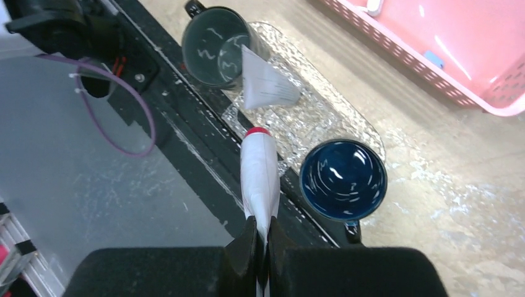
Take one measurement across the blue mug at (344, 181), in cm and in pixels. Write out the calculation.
Real size ≈ 8.9 cm
Edge pixels: (311, 150), (375, 209)
Apparent size = sqrt((375 - 311)^2 + (209 - 150)^2) = 87 px
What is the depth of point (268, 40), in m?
0.38
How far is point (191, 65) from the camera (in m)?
0.32
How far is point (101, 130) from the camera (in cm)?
48.2
